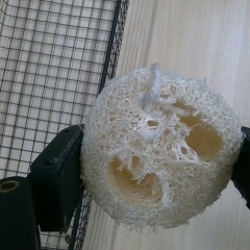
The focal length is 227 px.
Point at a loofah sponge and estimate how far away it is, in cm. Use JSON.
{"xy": [162, 156], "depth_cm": 7.8}
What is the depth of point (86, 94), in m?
0.269
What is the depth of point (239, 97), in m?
0.270
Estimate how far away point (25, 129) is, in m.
0.267
